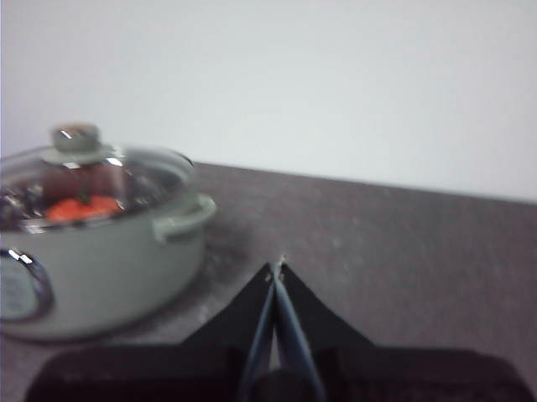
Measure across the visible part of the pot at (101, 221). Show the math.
Actual size ≈ 18.8 cm
Edges: (108, 145), (108, 330)
Size in the image = 330 − 145 = 185 px
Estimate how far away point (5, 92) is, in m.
0.999
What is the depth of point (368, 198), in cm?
71.1
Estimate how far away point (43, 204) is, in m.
0.468
